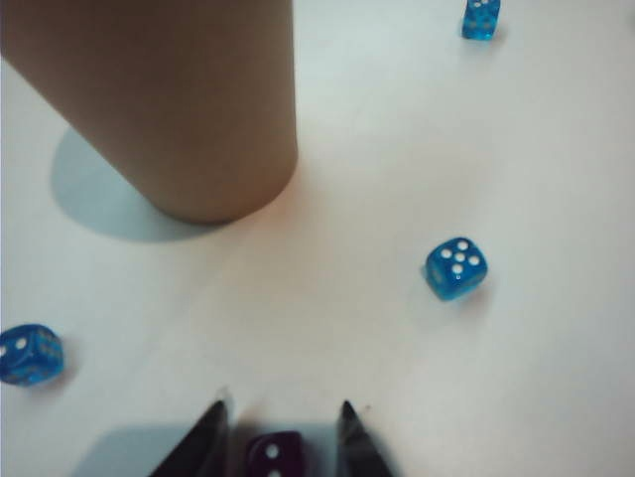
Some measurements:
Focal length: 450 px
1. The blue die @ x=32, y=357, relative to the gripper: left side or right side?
Confirmed: left.
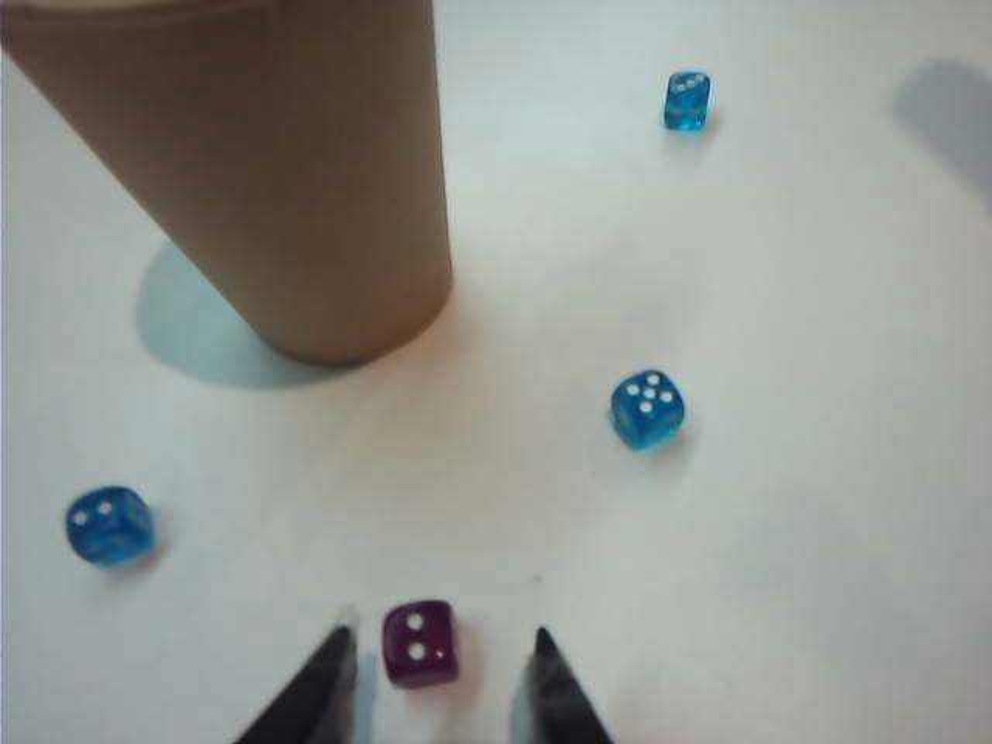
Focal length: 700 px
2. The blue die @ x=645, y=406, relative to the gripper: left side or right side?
Confirmed: right.
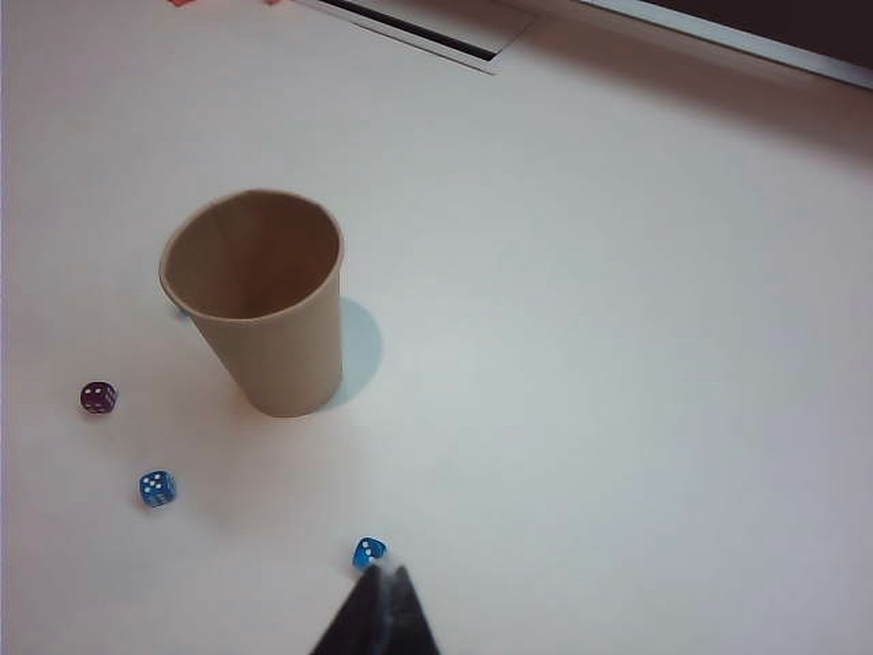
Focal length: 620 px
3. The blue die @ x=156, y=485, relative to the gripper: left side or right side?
Confirmed: left.
